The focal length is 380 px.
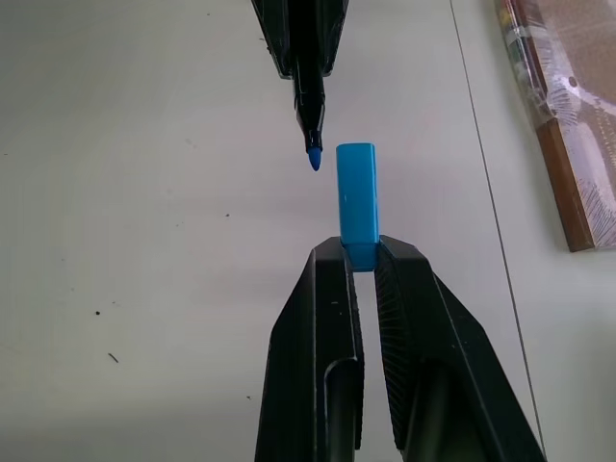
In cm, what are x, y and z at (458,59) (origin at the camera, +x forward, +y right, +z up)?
(29.9, 12.3, 13.6)

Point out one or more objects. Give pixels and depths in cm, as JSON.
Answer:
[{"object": "cap", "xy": [357, 205], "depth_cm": 9.9}]

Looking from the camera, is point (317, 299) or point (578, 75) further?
point (578, 75)

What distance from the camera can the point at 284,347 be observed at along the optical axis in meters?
0.064

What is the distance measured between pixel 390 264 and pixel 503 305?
200mm

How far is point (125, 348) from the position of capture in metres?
0.169

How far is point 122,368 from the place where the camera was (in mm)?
167

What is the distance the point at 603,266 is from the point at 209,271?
11.11 inches

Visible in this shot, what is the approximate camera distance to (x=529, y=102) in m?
0.293

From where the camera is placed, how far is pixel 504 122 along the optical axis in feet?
0.953

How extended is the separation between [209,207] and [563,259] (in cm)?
24.7

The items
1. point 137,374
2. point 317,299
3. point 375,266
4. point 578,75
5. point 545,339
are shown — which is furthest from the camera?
point 578,75

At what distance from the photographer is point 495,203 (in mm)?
265

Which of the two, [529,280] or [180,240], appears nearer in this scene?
[180,240]

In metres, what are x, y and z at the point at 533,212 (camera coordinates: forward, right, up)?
(0.272, 0.167, 0.013)

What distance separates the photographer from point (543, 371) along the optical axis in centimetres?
23.7

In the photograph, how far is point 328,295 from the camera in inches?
2.80

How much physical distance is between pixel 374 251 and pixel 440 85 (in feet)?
0.784
